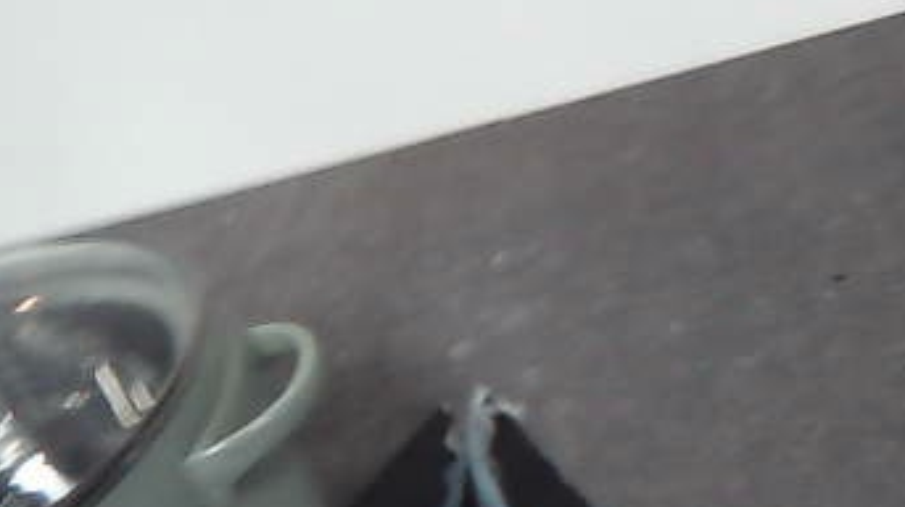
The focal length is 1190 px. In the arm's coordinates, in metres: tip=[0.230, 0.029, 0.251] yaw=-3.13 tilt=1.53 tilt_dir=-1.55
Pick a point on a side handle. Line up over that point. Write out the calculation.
Side handle: pixel (254, 402)
Spot straight below the gripper: below the image
Gap right in the image ≈ -0.109 m
Gap up in the image ≈ 0.220 m
Image right, in the arm's axes = (cos(yaw), sin(yaw)) = (cos(-3.13), sin(-3.13)) = (-1.000, -0.012)
Image up, in the arm's axes = (-sin(yaw), cos(yaw)) = (0.012, -1.000)
Move = gap right * image right + gap up * image up = -0.109 * (-1.000, -0.012) + 0.220 * (0.012, -1.000) = (0.112, -0.219) m
New position = tip + move = (0.230, 0.029) + (0.112, -0.219) = (0.342, -0.190) m
Length of the move = sqrt(0.112^2 + (-0.219)^2) = 0.246 m
Lined up before the move (within 0.02 m)? 0.246 >= 0.02, so no
